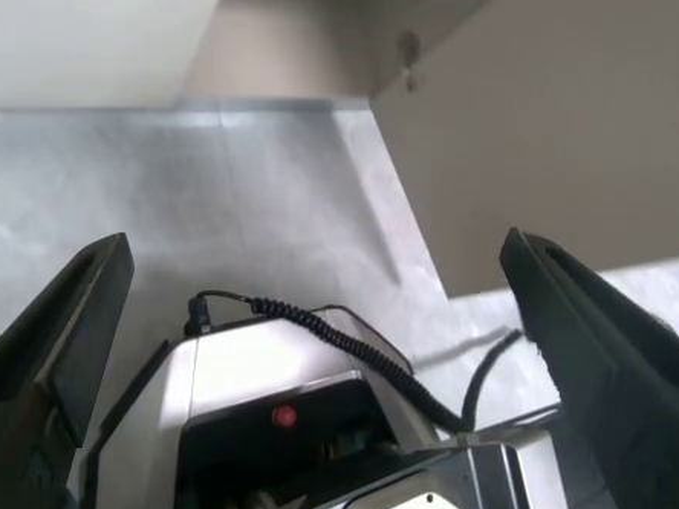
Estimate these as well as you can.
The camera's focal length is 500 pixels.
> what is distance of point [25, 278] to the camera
About 67.6 cm.
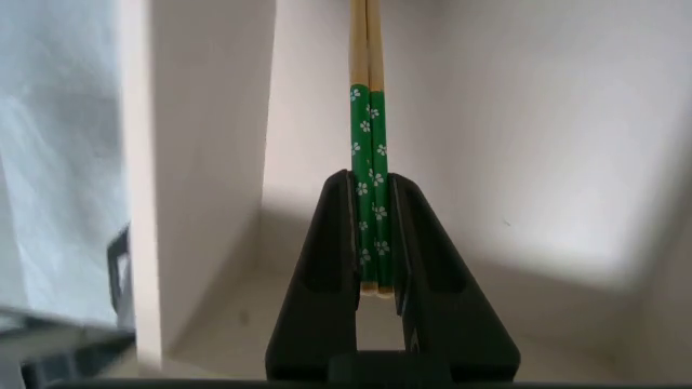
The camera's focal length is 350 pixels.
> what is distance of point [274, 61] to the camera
About 28.5 cm.
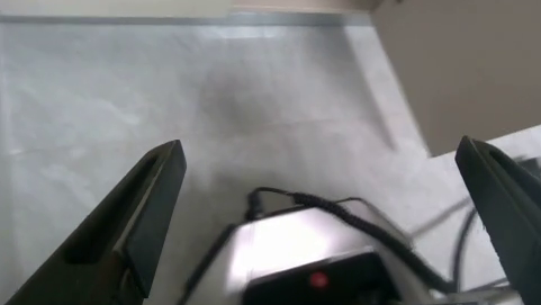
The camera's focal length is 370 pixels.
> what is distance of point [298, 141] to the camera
About 91.1 cm.
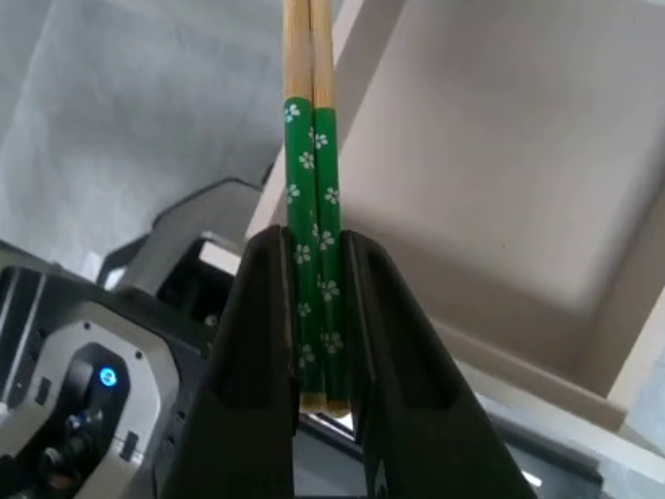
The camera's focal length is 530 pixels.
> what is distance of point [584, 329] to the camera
About 57.2 cm.
